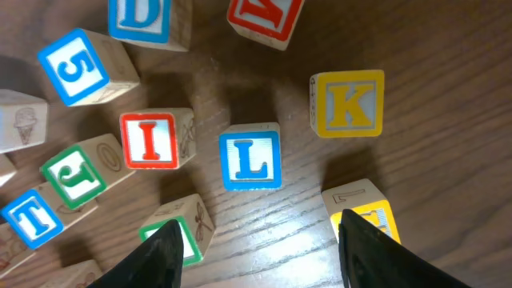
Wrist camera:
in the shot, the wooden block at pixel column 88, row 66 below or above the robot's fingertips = above
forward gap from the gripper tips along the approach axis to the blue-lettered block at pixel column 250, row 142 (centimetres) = 4
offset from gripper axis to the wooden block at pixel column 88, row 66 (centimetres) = left: 8, up: 5
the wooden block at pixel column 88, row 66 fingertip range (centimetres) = 12
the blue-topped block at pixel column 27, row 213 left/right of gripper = left
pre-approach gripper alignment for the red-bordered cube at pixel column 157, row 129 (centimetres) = left: 5, up: 2
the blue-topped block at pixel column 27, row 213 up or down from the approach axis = down
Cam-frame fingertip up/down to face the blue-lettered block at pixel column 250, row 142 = up
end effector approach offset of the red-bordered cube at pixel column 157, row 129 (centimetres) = 5
